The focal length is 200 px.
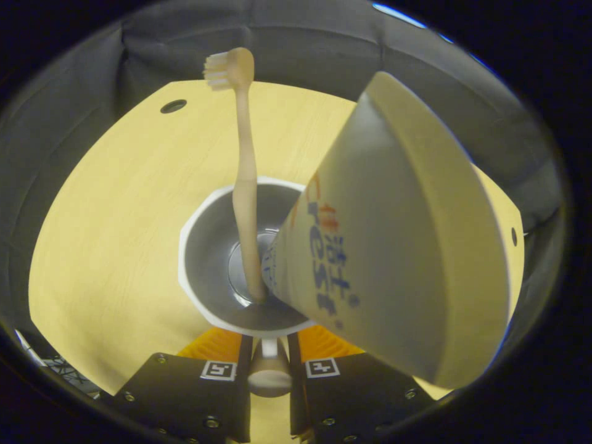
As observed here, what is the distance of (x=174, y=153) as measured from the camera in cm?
20.5

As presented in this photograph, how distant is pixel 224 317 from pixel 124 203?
20.3cm

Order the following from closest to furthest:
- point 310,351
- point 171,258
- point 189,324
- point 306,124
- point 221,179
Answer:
point 310,351 < point 189,324 < point 171,258 < point 221,179 < point 306,124

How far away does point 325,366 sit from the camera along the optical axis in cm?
6.3

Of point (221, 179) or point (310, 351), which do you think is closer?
point (310, 351)

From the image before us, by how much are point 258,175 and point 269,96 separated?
0.206 m

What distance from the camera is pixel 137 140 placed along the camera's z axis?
0.204 metres

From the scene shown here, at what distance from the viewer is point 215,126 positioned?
0.234 m

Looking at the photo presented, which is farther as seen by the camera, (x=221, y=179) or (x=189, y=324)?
(x=221, y=179)

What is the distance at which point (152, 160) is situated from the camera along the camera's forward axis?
196 mm

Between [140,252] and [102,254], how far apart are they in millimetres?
63

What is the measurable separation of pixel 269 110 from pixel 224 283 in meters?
0.283

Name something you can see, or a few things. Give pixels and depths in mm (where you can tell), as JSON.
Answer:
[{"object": "wooden toothbrush", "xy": [242, 172]}, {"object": "white cup", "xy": [193, 247], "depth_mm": 94}, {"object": "large toothpaste tube", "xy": [397, 247]}]

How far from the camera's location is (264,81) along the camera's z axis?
0.362 meters

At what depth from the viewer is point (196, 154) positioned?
210 millimetres

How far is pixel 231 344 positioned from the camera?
80mm

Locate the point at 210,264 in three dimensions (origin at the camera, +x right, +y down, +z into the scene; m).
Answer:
(-0.056, 0.032, 0.119)

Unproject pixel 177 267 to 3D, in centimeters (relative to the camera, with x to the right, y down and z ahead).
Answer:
(-11.0, 4.9, 15.7)
